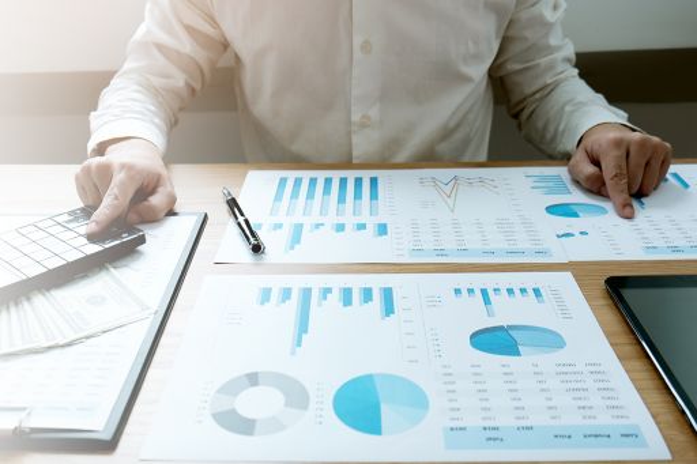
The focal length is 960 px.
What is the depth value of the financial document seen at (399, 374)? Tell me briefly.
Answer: The depth is 65.5 centimeters.
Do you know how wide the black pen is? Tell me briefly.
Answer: I'd put it at 1.1 centimeters.
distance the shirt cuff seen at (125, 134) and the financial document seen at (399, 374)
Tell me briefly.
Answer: It's about 43.8 centimeters.
